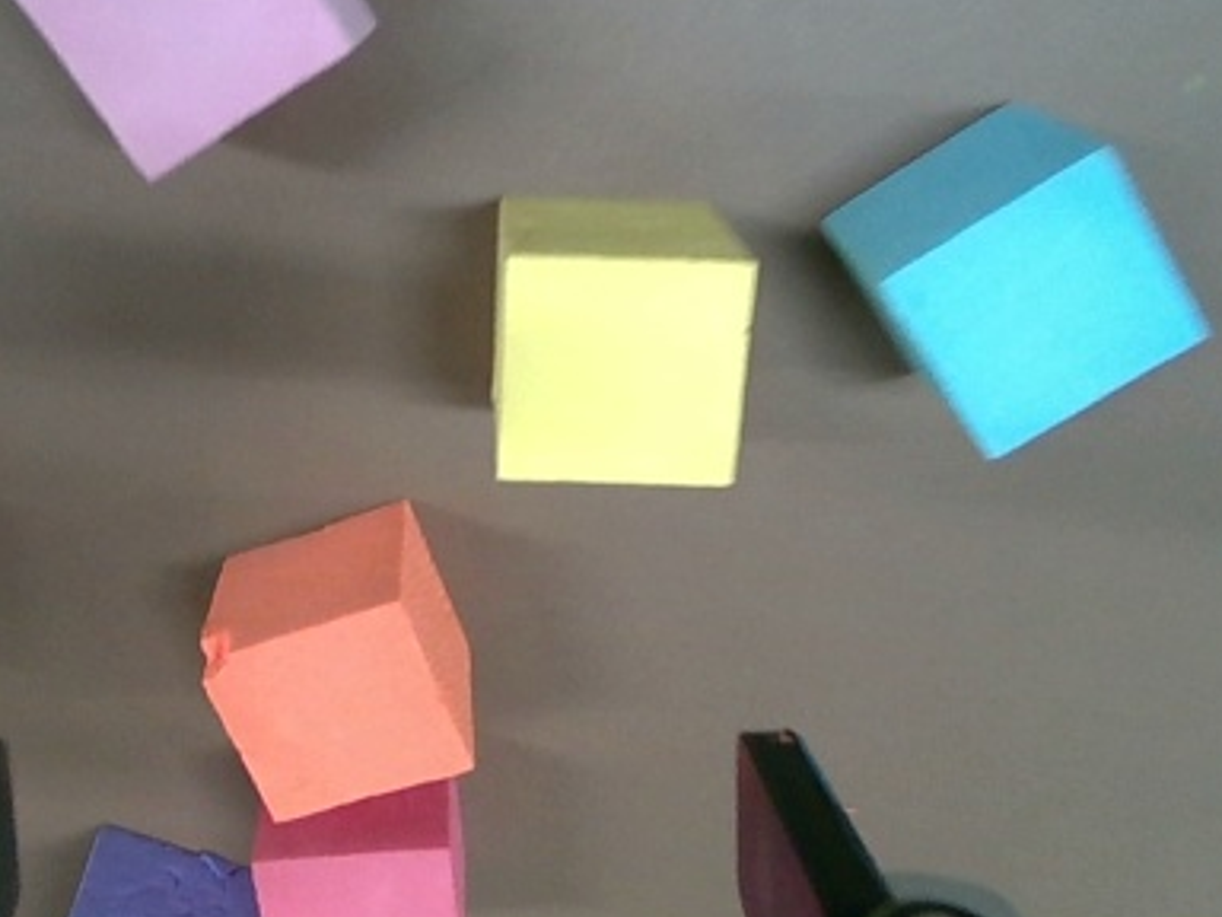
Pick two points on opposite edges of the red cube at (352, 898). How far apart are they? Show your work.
Real size ≈ 6.3 cm
Edge pixels: (258, 905), (467, 890)
Size in the image = √((467 - 258)² + (905 - 890)²) = 210 px
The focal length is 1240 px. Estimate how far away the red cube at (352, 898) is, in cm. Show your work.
Depth = focal length · real size / size in the image = 1240 · 6.3 / 210 = 37.2 cm
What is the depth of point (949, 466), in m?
0.378
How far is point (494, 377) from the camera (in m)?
0.343
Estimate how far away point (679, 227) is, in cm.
32.3
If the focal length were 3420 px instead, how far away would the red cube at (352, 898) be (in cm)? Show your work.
Depth = focal length · real size / size in the image = 3420 · 6.3 / 210 = 102.6 cm
